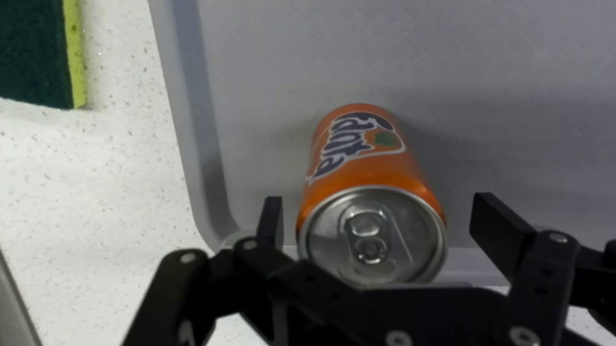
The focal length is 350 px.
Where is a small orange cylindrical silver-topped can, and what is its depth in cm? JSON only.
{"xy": [369, 177], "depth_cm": 12.7}
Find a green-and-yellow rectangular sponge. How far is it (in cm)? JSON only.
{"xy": [35, 52], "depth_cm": 19.4}
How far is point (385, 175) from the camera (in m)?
0.128
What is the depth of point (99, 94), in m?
0.220
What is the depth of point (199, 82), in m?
0.206
